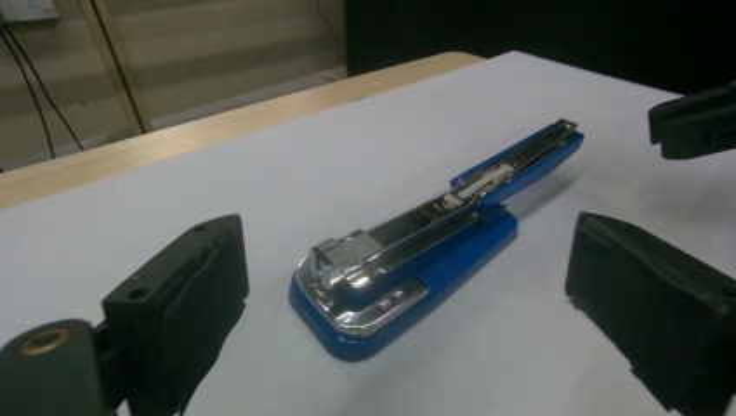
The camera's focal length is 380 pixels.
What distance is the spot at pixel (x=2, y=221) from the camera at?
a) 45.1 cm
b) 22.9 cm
b
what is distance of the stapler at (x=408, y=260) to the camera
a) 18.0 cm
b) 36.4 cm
a
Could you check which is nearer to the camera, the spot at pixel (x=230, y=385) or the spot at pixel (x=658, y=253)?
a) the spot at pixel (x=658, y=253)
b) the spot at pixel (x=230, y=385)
a
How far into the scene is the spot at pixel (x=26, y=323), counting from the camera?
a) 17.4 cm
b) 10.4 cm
a
